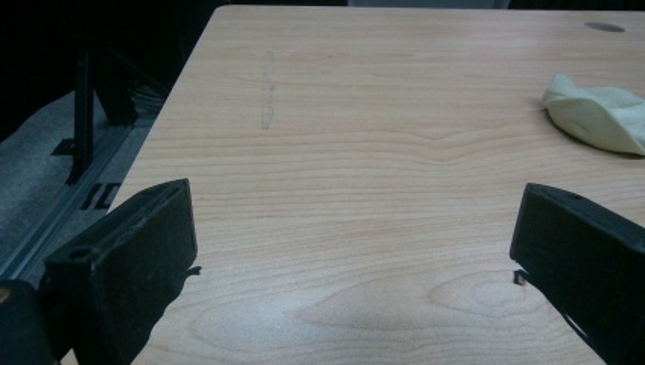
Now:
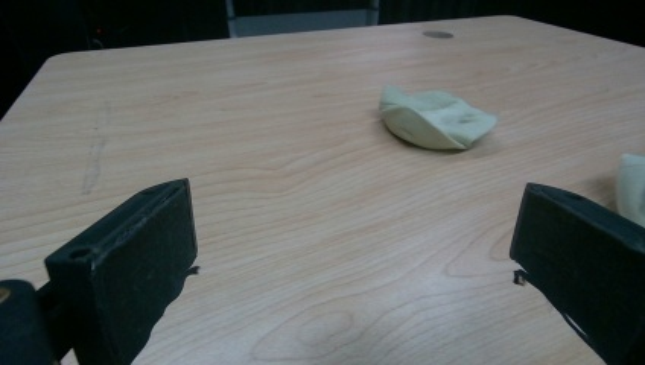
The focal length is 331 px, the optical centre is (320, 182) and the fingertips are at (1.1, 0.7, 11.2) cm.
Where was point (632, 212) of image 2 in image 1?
out of view
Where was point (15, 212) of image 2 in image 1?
[213, 133]
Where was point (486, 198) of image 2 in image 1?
out of view
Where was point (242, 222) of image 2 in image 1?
[407, 181]
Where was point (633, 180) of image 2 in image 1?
out of view
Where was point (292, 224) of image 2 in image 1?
[456, 193]
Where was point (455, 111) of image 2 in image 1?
[639, 114]
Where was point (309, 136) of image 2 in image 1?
[465, 113]
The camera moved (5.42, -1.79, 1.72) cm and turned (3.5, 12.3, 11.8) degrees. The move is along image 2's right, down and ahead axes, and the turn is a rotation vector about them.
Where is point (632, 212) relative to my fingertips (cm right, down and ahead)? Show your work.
Match in image 1: out of view, so can't triangulate
Depth by eye ≈ 18.9 cm
Right of the camera ≈ 18.0 cm
Down from the camera ≈ 1.8 cm
Offset = (right, down, depth) - fingertips = (18.0, 1.8, 18.9) - (1.1, 0.7, 11.2) = (16.9, 1.1, 7.7) cm
Would the fingertips close on that exact spot? no
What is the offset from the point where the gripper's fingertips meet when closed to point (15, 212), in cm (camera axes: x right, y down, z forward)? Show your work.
Match in image 1: (213, 133)
Lens distortion: small
Corrected for the turn = (213, 133) rotated by (-3.5, -12.3, -11.8) degrees = (122, 182)
Shift in x = 122 - 15 = 107 px
Pixels from centre = 122 - 320 = -198 px
Depth = (focal length × move right - pixels from centre × move ahead) / shift = (331 × 5.42 - (-198) × 1.72) / 107 = (1794.02 - (-340.56)) / 107 = 2134.58 / 107 = 19.9 cm
Right of the camera ≈ -18.6 cm
Down from the camera ≈ 1.8 cm
Offset = (right, down, depth) - fingertips = (-18.6, 1.8, 19.9) - (1.1, 0.7, 11.2) = (-19.7, 1.1, 8.7) cm
Would the fingertips close on that exact spot? no
